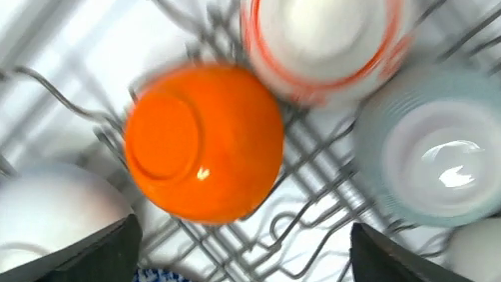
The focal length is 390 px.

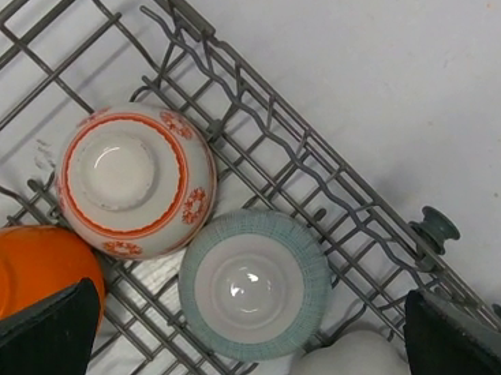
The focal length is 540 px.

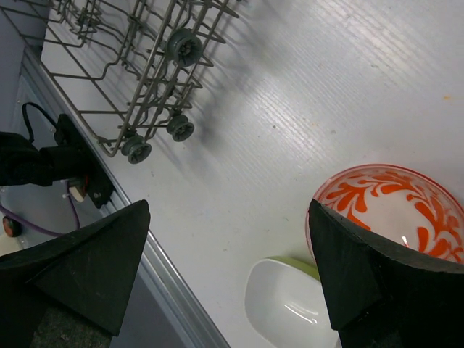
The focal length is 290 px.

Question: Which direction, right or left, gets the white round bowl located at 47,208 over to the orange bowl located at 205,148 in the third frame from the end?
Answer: right

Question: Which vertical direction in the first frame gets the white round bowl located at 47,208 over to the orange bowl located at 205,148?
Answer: up

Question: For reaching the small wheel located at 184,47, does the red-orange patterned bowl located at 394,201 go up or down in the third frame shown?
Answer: up

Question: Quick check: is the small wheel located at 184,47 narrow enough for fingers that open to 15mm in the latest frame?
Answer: no

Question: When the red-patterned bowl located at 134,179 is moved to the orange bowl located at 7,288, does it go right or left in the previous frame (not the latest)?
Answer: left

